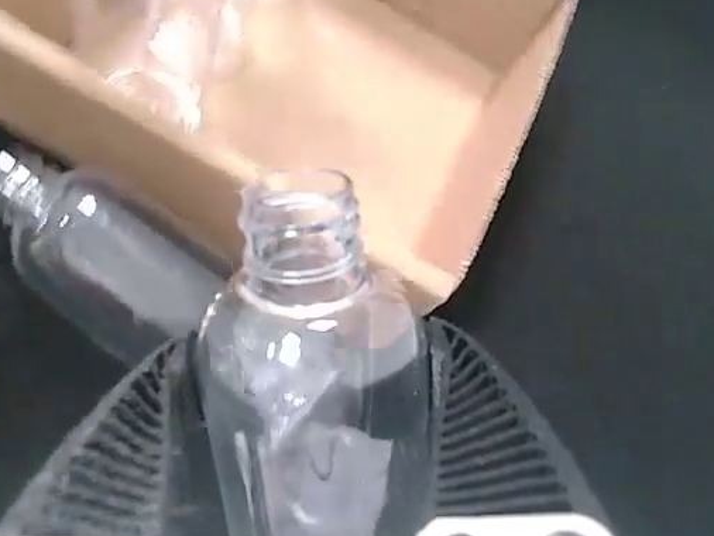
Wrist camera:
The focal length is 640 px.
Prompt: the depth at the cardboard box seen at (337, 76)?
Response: about 0.251 metres

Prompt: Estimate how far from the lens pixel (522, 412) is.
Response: about 0.104 metres

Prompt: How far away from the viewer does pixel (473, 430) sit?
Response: about 0.101 metres

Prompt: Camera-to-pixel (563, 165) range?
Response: about 0.274 metres

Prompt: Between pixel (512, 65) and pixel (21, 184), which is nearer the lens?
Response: pixel (21, 184)

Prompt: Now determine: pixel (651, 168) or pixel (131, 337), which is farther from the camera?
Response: pixel (651, 168)

